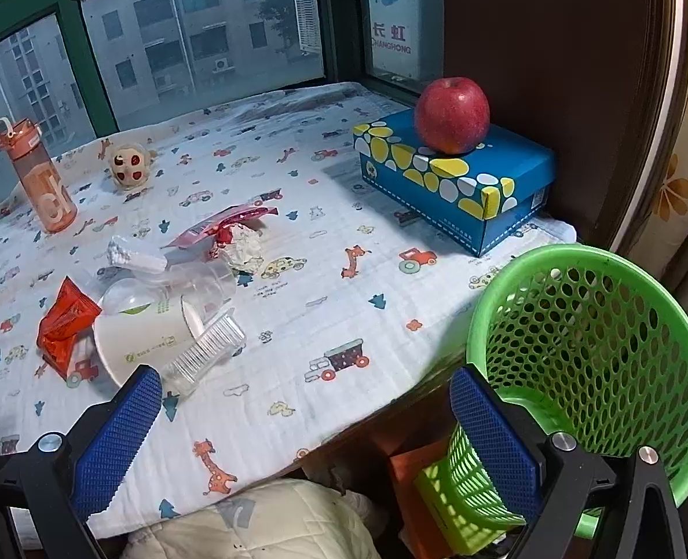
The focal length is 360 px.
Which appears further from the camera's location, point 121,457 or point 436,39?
point 436,39

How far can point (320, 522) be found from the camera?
301 mm

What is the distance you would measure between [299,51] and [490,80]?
584mm

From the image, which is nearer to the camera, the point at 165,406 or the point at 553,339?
the point at 165,406

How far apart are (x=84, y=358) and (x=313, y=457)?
0.869 ft

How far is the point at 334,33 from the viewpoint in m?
0.741

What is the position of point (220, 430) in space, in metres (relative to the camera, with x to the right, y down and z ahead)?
(-0.095, 0.122, 0.255)

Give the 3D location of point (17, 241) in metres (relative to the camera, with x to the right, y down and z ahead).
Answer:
(-0.622, -0.068, 0.468)

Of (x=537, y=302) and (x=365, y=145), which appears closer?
(x=537, y=302)

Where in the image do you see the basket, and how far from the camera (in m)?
(588, 361), 0.354 m

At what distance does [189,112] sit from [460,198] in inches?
27.46

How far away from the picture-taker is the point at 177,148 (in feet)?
2.128

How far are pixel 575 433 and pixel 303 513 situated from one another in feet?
1.192

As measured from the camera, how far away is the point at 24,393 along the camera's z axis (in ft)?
0.866

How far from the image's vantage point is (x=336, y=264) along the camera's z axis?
384 mm

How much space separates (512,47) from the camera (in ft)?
1.109

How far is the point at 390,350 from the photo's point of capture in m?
0.301

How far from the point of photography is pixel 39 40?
1.324 ft

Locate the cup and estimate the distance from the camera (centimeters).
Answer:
[142, 338], 24.7 centimeters
